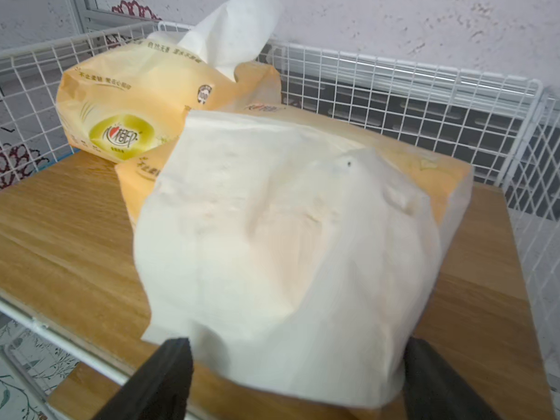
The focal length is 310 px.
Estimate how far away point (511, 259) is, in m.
0.16
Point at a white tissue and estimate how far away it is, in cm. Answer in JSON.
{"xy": [229, 38], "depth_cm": 21.4}
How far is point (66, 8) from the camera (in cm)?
59.6
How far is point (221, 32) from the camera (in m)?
0.21
